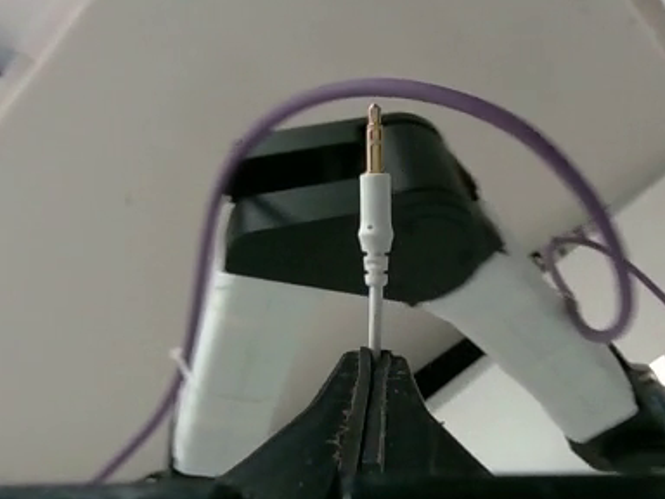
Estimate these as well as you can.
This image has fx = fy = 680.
the surface at (144, 465) z distance from camera ... 1048 mm
the surface at (54, 349) z distance from camera ... 875 mm
the surface at (466, 262) z distance from camera ... 334 mm
the surface at (167, 350) z distance from camera ... 905 mm
